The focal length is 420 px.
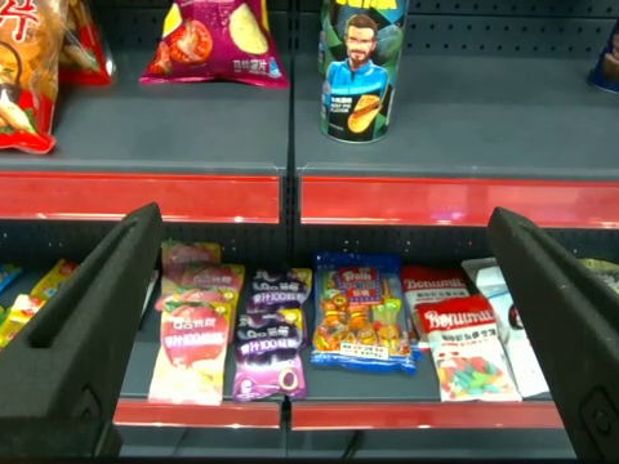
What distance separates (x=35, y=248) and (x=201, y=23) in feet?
2.12

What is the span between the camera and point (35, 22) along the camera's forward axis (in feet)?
1.25

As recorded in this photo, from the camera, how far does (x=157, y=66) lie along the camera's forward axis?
1.543ft

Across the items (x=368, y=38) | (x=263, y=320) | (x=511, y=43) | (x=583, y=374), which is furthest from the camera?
(x=263, y=320)

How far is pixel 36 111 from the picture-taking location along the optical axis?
1.197 feet

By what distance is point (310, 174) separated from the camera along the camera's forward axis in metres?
0.35

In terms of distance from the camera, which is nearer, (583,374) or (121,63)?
(583,374)

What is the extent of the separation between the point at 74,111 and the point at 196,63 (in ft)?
0.45

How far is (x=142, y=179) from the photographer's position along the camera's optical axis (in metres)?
0.34

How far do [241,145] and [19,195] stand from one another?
19.3cm

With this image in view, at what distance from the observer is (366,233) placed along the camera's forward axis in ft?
2.61

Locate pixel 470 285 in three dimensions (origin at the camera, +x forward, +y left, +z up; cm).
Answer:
(77.3, -29.3, -9.8)

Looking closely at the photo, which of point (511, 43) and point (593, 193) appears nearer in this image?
point (593, 193)

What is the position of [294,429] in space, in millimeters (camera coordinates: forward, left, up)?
(628, 22, -298)

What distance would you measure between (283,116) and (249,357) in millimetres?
389

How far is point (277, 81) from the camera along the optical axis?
18.98 inches

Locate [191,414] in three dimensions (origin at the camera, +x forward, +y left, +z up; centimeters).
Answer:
(61.6, 17.5, -27.2)

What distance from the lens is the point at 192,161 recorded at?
349 mm

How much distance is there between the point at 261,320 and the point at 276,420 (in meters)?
0.16

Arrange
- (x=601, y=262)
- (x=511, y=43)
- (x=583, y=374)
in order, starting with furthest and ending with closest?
(x=601, y=262) → (x=511, y=43) → (x=583, y=374)

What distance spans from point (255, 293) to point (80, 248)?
1.286 feet

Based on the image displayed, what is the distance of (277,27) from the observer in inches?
21.68

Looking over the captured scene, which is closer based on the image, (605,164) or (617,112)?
(605,164)
